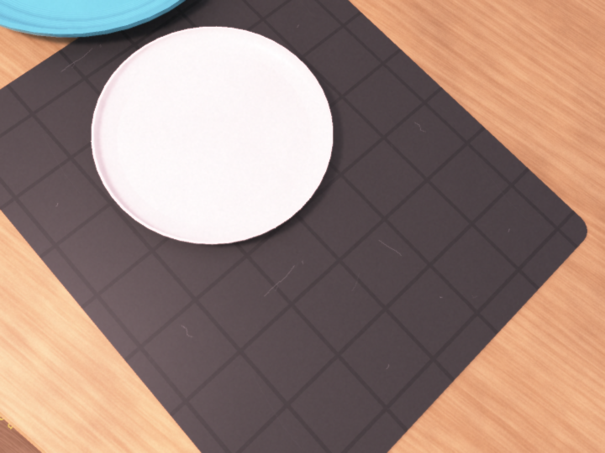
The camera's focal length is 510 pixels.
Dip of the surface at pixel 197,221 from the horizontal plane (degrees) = 1
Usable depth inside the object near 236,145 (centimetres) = 0.8
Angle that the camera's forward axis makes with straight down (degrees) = 17
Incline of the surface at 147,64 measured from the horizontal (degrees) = 22
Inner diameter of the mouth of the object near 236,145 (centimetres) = 13.2
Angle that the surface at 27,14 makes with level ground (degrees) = 17
